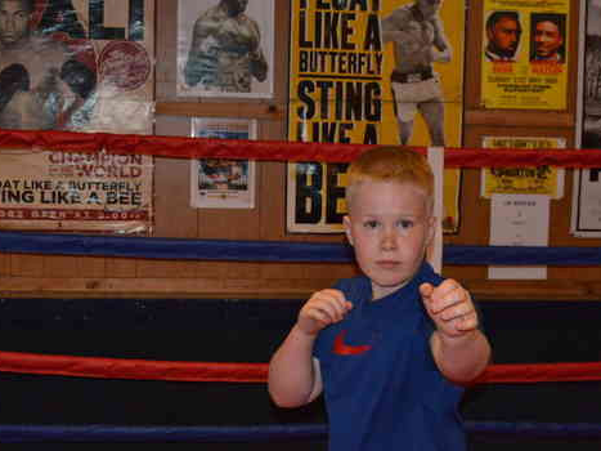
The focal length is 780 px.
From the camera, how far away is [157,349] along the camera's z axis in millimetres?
2787

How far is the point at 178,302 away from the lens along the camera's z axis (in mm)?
2713

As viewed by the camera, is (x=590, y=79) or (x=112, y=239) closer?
(x=112, y=239)

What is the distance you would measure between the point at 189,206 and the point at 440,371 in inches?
71.7

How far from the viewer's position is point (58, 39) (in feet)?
9.41

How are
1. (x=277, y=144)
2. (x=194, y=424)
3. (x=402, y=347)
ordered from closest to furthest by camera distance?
1. (x=402, y=347)
2. (x=277, y=144)
3. (x=194, y=424)

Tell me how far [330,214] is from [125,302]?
81 cm

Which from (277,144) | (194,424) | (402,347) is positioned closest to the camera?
(402,347)

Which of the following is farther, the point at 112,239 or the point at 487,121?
the point at 487,121

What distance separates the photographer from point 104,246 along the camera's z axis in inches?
91.6

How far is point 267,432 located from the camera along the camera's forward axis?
2.30m

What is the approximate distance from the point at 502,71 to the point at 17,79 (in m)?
1.80

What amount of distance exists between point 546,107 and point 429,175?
1854 millimetres

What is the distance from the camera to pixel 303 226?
9.75ft

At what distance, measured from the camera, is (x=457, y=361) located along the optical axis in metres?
1.22

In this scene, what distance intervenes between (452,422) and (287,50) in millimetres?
1890

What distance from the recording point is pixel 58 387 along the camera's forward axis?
2.80 m

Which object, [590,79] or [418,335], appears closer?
[418,335]

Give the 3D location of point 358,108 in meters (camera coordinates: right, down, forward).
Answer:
(0.22, -0.44, 2.92)

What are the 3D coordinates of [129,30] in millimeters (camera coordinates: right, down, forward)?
(-620, -710, 2884)

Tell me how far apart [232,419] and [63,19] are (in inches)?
61.3

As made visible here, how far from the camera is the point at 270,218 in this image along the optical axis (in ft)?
9.82

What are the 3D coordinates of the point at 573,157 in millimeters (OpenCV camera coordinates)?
(857, -213, 2381)
